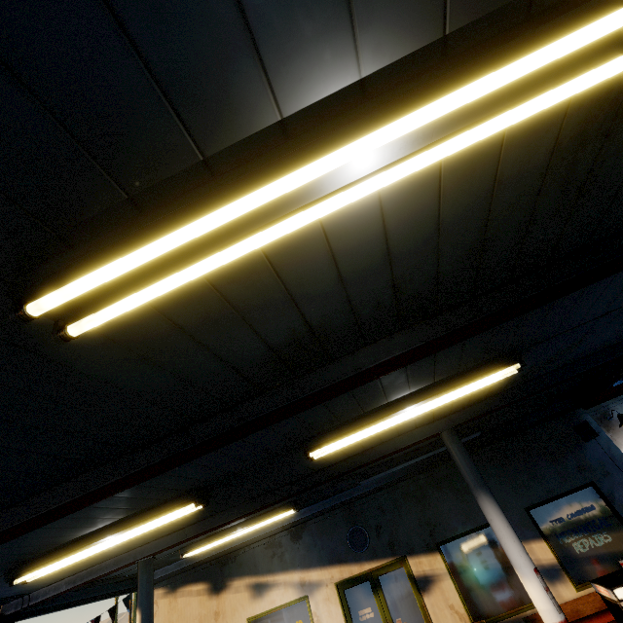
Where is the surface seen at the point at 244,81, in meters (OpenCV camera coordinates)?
(-0.22, -0.77, 1.05)

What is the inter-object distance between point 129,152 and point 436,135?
3.87ft

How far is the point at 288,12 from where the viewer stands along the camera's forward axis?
3.13ft

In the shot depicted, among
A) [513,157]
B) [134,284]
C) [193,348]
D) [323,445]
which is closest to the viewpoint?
[134,284]

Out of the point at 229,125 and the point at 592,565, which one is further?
the point at 592,565

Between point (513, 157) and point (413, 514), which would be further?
point (413, 514)

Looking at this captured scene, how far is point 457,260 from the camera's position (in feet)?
7.12

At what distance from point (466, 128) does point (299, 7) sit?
78 cm

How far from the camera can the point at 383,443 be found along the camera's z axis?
5.64 meters

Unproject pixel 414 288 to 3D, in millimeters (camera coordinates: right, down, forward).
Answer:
(748, -167, 2270)

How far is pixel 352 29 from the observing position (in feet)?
3.39

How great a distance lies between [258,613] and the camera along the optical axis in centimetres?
800

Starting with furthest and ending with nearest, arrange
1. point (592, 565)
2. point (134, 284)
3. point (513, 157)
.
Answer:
point (592, 565) > point (513, 157) > point (134, 284)

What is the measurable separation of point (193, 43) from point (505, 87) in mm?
1149

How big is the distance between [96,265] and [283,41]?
1.06 metres

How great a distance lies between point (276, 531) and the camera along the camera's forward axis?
28.4 ft

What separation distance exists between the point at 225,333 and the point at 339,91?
4.71 ft

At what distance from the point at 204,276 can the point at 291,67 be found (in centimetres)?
98

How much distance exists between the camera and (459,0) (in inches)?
41.8

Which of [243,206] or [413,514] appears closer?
[243,206]

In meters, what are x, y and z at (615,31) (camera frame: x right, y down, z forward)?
(1.15, -1.06, 1.18)

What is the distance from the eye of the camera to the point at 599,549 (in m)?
6.84

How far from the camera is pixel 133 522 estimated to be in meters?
4.28
